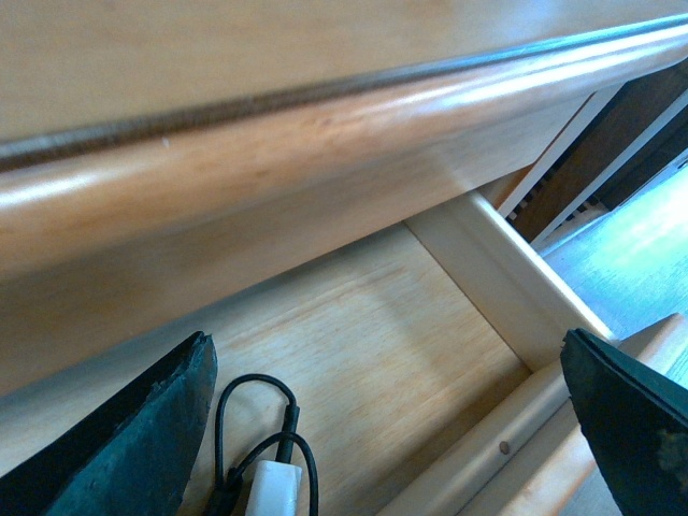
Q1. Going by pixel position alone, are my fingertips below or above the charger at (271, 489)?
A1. The fingertips appear above the charger at (271, 489) in the camera image.

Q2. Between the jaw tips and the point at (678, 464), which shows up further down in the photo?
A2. The point at (678, 464) is further down in the photo.

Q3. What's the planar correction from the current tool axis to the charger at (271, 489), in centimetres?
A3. It's 4.5 cm left and 13.1 cm down.

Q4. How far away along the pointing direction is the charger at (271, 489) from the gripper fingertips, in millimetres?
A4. Estimated 45 mm.

